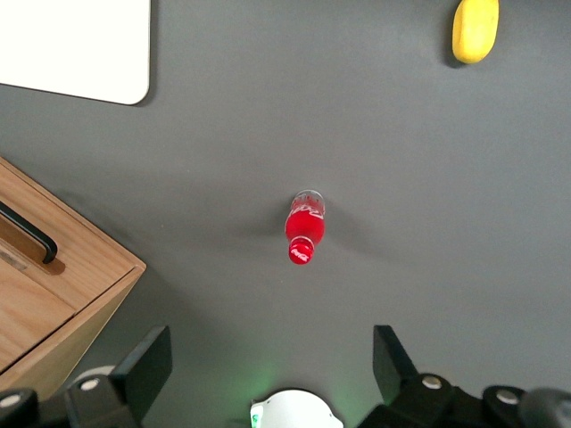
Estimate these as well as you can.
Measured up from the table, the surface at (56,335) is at 21.3 cm.
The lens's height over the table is 53.1 cm.
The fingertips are 40.3 cm off the table.
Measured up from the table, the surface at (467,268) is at 0.0 cm.
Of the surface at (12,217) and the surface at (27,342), the surface at (12,217) is lower.
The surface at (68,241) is 7.2 cm above the table.
